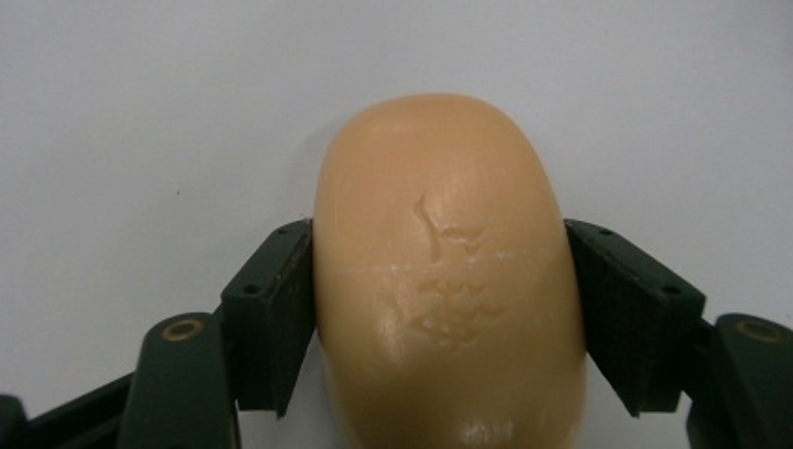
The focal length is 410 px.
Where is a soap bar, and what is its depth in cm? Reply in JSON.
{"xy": [447, 294], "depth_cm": 7.3}
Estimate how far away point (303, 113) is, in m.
0.124
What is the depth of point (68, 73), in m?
0.126
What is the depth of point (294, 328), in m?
0.076
